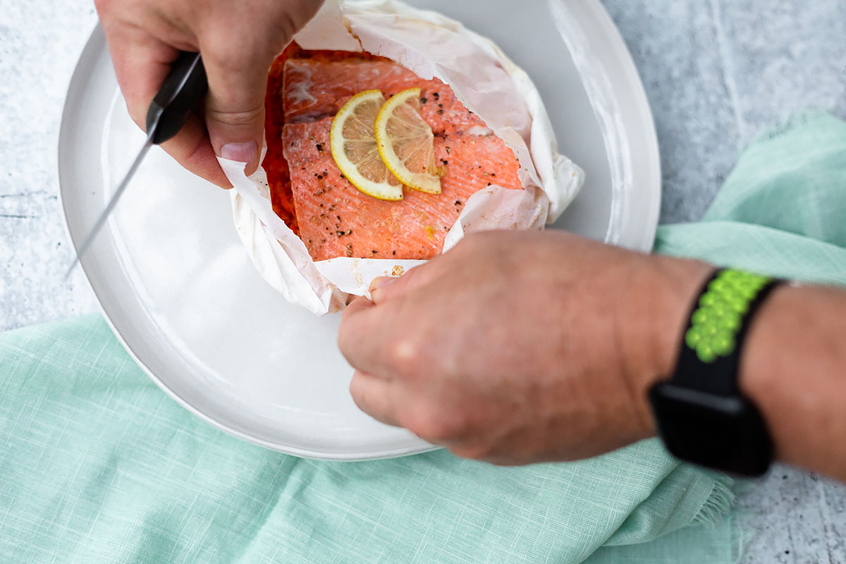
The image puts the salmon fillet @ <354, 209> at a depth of 441 mm.
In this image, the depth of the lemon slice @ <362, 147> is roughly 438 mm.
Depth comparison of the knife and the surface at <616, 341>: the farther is the knife.
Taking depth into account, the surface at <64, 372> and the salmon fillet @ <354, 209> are 188 mm apart.
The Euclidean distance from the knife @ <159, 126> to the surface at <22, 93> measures 222 mm.
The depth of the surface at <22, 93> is 519 mm.
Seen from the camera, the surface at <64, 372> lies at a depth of 467 mm.
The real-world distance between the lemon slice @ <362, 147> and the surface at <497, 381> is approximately 196 mm.
